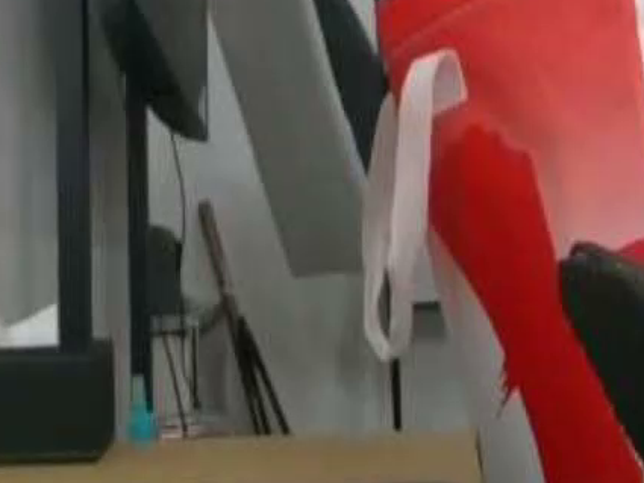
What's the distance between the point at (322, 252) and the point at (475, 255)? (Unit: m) 1.82 metres.
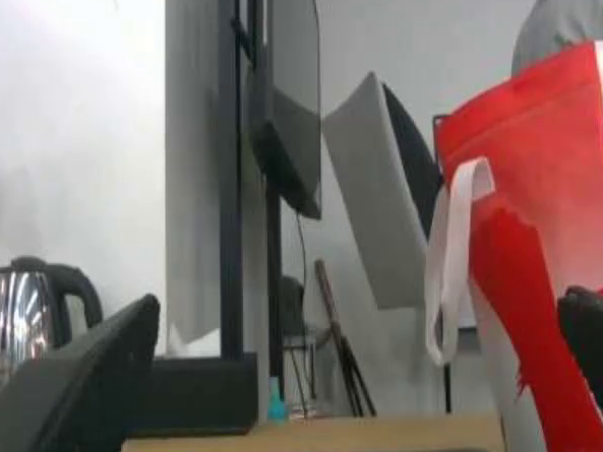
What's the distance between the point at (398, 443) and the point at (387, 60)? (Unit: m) 2.65 metres.
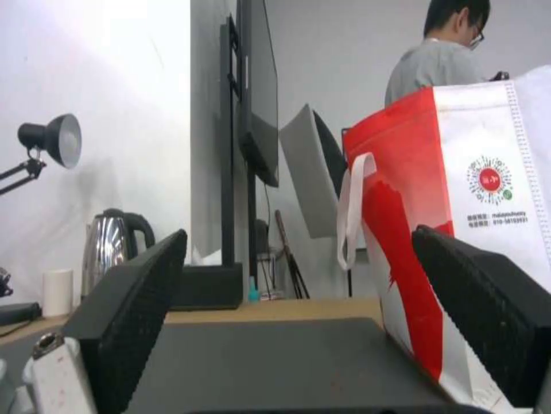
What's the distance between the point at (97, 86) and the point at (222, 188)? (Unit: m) 0.53 metres.
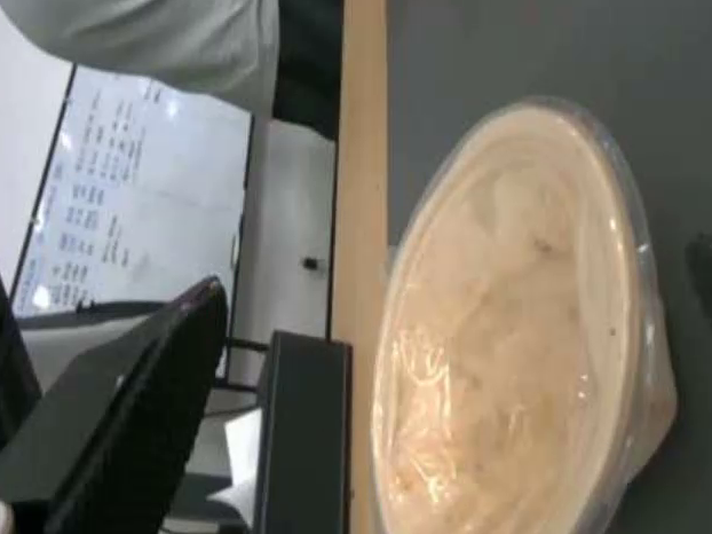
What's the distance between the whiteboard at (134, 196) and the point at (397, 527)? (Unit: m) 3.41 metres.
